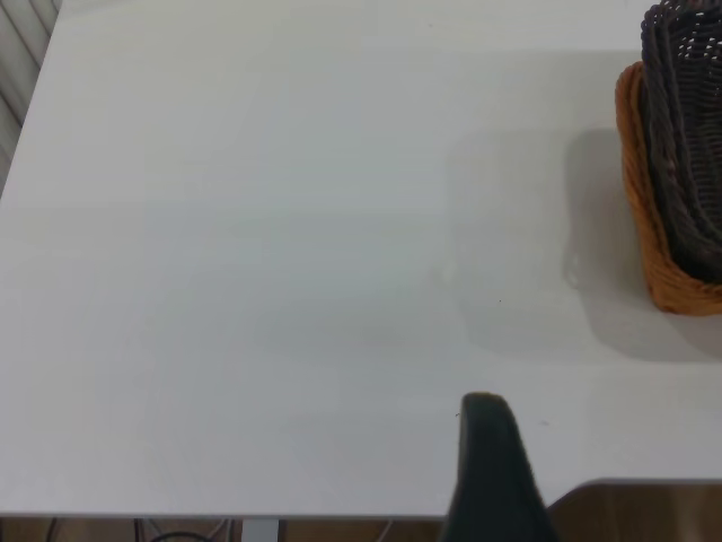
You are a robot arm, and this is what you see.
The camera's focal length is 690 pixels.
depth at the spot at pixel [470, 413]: 11.8 cm
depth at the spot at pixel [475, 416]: 11.6 cm
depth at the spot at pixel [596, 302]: 52.3 cm
